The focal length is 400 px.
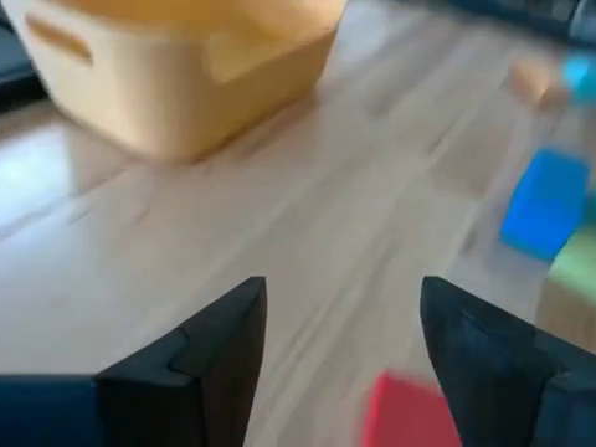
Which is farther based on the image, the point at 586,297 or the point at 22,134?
the point at 22,134

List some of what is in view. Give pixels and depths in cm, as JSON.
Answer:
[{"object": "red block", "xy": [409, 410], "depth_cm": 14.2}]

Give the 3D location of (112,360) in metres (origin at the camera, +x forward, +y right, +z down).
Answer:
(0.153, -0.070, 0.052)

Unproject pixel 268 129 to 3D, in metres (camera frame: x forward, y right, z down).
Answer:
(0.279, -0.020, -0.064)

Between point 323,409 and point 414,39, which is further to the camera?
point 414,39

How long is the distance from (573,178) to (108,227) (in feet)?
0.828

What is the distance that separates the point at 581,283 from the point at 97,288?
0.230 meters

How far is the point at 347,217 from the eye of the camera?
0.733 ft

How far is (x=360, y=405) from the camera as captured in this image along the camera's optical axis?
0.491 ft

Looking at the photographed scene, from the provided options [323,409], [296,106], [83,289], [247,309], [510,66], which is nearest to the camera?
[247,309]

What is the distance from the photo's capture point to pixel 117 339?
0.521 feet

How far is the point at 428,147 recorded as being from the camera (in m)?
0.287

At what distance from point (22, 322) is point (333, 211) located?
151mm

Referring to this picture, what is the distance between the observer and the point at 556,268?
201mm

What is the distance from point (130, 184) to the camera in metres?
0.224

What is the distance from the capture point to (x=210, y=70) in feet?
0.655

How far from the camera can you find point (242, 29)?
0.364 metres
